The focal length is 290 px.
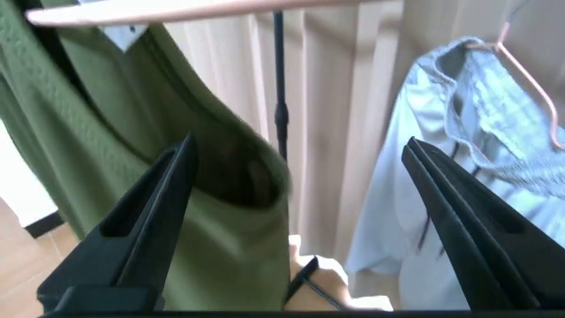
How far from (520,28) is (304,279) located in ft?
3.380

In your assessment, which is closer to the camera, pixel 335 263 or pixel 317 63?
pixel 317 63

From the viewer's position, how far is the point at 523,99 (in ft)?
1.083

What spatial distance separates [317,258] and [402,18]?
97.1 cm

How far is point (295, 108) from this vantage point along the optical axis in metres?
0.842

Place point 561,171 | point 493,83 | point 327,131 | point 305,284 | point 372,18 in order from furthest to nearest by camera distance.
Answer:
point 305,284, point 327,131, point 372,18, point 493,83, point 561,171

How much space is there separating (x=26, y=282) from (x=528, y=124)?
182.9 cm

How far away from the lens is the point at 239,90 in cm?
90.6

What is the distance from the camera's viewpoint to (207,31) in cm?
79.1

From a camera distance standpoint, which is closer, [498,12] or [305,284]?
[498,12]

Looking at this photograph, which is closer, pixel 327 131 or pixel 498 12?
pixel 498 12

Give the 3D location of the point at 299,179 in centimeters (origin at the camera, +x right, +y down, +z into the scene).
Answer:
(6.7, 6.6, 100.8)

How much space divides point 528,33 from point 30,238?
208.9 centimetres

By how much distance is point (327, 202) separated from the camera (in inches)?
38.59

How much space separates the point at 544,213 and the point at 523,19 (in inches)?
12.58

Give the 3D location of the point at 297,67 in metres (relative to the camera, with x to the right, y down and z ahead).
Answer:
(0.044, -0.251, 0.766)

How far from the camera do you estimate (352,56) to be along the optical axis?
0.621 meters

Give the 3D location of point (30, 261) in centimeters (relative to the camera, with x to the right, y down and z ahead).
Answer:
(-121.8, 48.6, 137.3)

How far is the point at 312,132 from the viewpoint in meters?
0.850

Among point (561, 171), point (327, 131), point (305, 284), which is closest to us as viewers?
point (561, 171)

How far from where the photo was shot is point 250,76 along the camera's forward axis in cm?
87.9

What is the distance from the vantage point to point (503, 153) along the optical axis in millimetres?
329

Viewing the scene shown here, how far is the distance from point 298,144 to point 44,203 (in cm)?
148.8
